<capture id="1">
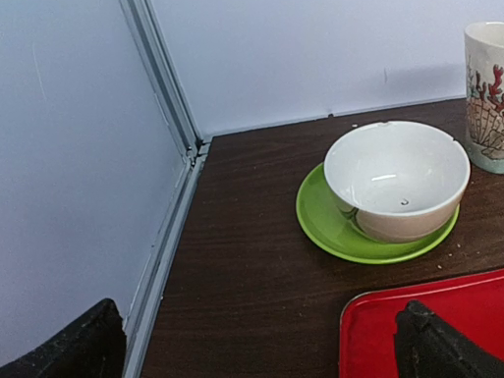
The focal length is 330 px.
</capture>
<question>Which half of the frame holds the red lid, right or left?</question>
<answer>Right</answer>
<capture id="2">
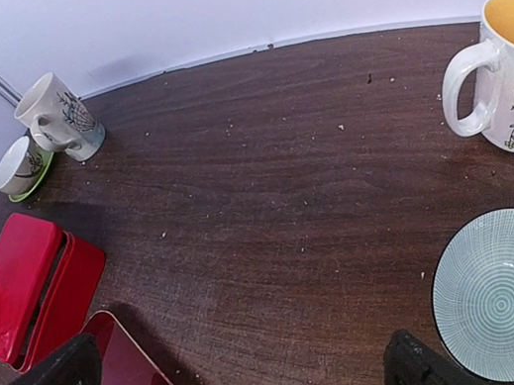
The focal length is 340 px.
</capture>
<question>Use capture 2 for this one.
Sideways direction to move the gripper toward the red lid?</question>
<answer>Left</answer>
